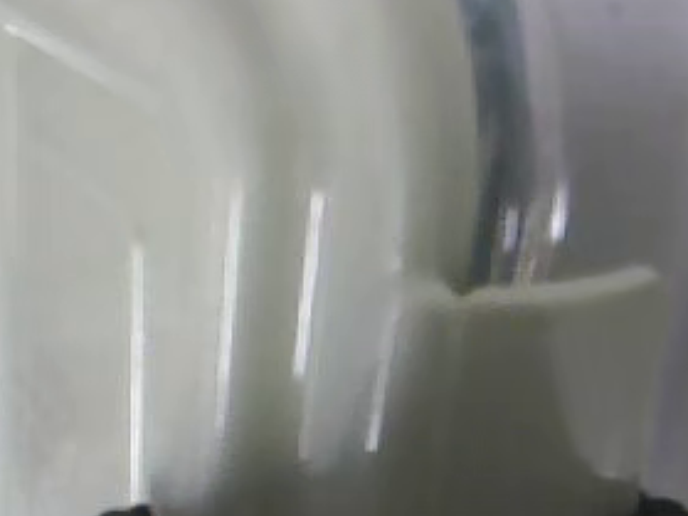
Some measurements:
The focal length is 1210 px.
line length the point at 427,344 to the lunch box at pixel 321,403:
0.5 inches.
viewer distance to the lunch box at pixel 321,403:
3.8 inches.
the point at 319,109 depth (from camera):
3.8 inches.
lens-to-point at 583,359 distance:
3.8 inches.
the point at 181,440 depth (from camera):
4.3 inches.
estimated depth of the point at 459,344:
3.5 inches.
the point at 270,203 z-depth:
3.8 inches.
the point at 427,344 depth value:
3.5 inches.
